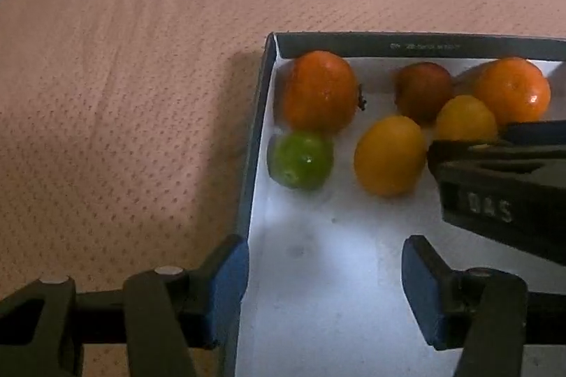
sensor-to-yellow fruit near (x=391, y=152) distance ... 9 inches.
the green lime distance to camera ... 9 inches.
